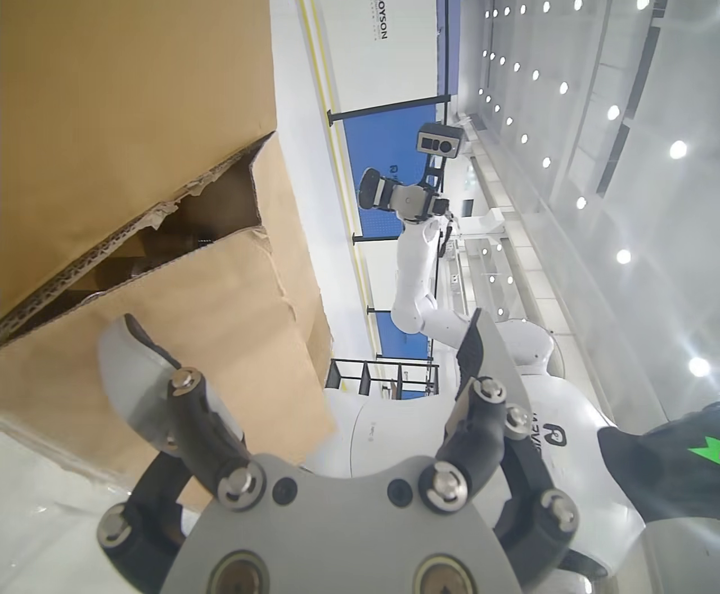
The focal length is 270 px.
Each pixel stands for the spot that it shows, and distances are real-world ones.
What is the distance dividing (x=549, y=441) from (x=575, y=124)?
5982 millimetres

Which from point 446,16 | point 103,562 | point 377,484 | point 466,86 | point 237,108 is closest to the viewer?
point 377,484

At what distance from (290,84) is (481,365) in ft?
8.390

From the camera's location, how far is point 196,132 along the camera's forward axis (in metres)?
0.160

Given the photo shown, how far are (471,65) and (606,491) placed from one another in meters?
7.442

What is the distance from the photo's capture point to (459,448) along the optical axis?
0.225 ft

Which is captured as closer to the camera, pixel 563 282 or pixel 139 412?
pixel 139 412

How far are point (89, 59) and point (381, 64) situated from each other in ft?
9.437

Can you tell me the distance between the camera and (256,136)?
0.236 meters

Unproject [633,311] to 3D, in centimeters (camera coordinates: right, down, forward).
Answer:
(398.8, 13.2, 344.8)

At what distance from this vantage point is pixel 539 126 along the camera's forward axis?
485.9 cm

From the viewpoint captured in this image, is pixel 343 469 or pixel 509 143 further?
pixel 509 143

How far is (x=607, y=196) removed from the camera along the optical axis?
3.816 m

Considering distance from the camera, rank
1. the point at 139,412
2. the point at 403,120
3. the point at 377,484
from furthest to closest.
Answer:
the point at 403,120 → the point at 139,412 → the point at 377,484

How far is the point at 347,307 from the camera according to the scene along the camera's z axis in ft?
11.605

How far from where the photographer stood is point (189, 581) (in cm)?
4.4

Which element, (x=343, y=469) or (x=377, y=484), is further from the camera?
(x=343, y=469)

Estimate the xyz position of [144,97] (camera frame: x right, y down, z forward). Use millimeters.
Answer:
(-94, -96, 118)

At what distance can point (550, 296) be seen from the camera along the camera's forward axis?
473.5cm

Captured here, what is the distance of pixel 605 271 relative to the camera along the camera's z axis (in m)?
3.915

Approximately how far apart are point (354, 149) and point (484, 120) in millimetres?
5040

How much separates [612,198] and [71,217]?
5668mm

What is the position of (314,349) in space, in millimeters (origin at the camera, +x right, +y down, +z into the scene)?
(-43, 70, 397)
